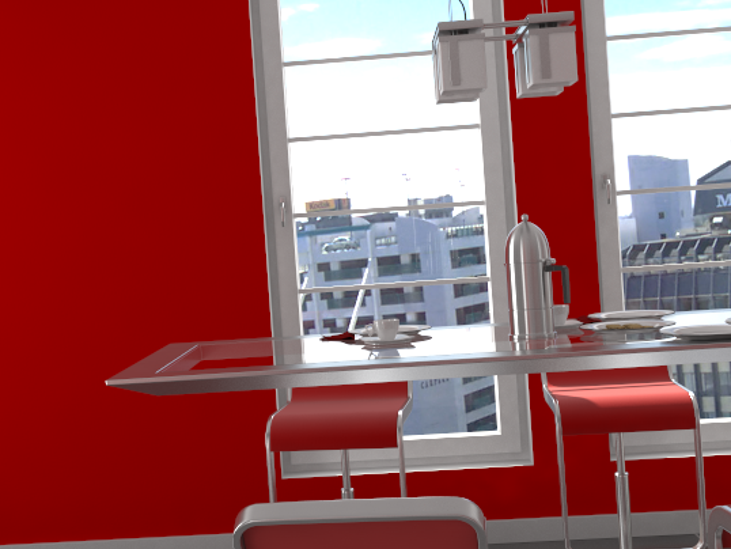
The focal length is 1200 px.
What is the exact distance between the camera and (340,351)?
2.79 metres

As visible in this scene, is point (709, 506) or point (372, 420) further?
point (709, 506)

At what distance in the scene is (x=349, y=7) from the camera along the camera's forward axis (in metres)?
4.89

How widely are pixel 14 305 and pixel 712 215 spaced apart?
283cm

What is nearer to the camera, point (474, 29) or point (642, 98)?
point (474, 29)

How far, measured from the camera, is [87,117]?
479 centimetres

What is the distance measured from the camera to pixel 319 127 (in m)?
4.91

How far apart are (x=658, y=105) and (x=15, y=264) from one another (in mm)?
2667

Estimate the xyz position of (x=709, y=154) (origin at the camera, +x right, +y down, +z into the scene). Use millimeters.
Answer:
(1369, -481, 4903)

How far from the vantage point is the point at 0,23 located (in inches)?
188

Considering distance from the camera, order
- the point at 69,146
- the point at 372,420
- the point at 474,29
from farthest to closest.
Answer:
1. the point at 69,146
2. the point at 372,420
3. the point at 474,29

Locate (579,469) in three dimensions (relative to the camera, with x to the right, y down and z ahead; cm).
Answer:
(84, 77, 483)

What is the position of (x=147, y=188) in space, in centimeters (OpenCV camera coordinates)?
(-88, -35, 480)

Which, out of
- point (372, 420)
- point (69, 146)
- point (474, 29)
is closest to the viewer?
point (474, 29)

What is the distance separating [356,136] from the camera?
4906 mm

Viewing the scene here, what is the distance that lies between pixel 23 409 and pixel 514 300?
8.85 feet

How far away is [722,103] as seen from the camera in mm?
4895

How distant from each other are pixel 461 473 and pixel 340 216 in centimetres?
114

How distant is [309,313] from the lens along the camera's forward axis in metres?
4.94

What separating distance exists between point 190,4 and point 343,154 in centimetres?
86

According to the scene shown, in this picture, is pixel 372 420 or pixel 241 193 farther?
pixel 241 193

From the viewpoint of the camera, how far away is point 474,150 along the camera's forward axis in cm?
491

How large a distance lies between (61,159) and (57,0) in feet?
2.10
